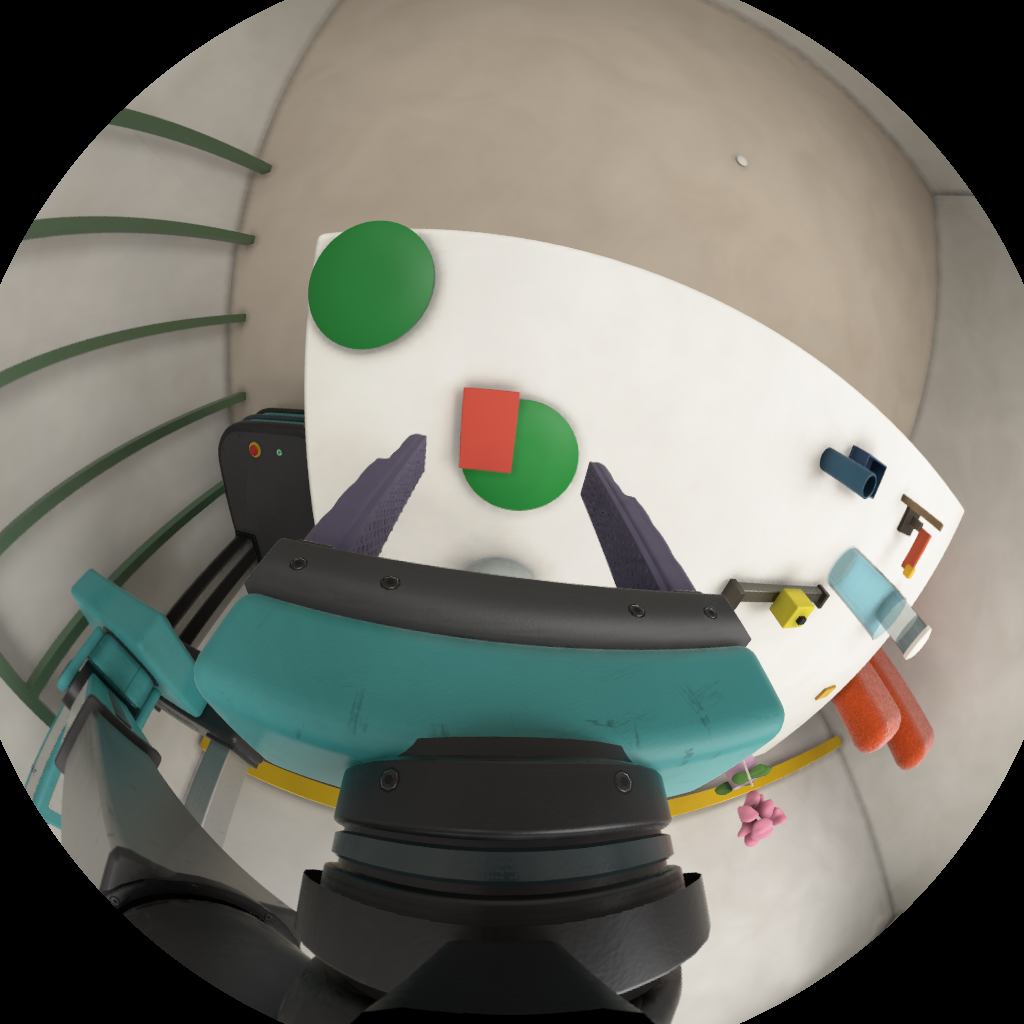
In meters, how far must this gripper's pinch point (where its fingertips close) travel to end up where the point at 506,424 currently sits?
0.090

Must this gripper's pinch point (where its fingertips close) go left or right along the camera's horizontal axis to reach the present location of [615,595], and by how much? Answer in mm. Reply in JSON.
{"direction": "right", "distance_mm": 30}

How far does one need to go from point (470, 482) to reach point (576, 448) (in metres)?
0.104

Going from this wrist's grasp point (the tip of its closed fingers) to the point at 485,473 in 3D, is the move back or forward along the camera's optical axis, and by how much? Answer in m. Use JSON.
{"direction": "forward", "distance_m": 0.103}

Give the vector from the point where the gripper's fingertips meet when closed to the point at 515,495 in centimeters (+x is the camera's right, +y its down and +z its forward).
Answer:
(0.7, 1.3, 11.5)

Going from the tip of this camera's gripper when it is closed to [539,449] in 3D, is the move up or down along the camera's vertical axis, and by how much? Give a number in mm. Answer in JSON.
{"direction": "up", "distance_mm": 27}

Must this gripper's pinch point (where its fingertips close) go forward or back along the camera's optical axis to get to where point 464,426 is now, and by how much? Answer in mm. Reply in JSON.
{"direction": "forward", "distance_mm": 79}

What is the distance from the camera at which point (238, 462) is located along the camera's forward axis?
0.795 meters

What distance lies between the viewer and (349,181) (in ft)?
1.981

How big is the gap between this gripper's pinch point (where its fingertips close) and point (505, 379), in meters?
0.113

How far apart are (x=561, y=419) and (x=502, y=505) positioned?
0.101 m

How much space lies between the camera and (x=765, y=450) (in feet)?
1.005

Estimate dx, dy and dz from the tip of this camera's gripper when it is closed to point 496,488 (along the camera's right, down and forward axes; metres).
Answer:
(-0.011, 0.007, 0.111)

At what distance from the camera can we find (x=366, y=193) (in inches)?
25.11

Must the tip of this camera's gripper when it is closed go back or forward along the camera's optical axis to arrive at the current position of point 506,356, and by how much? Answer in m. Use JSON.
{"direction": "forward", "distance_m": 0.063}

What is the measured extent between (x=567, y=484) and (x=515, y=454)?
6.0 centimetres

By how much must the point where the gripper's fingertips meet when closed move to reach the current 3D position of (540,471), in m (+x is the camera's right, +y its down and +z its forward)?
(0.030, -0.008, 0.102)

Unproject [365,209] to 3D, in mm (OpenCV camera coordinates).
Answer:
(-449, -927, 668)

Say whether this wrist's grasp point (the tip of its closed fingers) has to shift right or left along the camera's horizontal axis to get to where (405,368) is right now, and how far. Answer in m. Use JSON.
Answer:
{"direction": "left", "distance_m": 0.091}

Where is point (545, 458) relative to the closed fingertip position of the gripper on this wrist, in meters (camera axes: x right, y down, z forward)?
(0.034, -0.019, 0.096)
